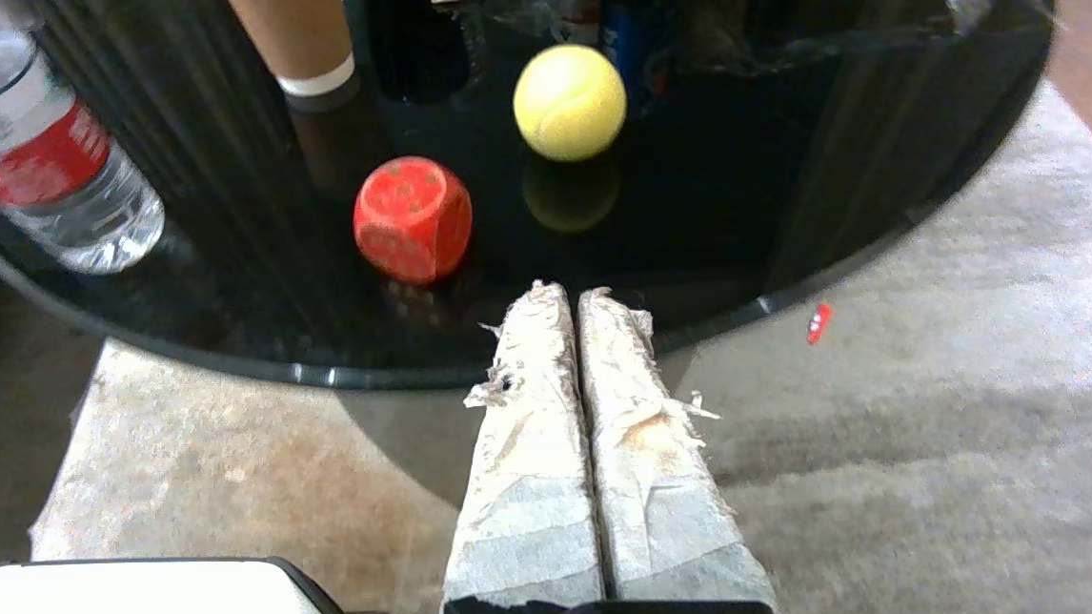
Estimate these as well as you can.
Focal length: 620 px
The span of the red die @ (413, 219) from edge to edge is 6.3 cm.
Straight-line distance, the tennis ball @ (570, 103) to the red label @ (30, 162): 27.8 cm.
Seen from the camera, the red die @ (413, 219) lies at a depth of 30.9 cm.
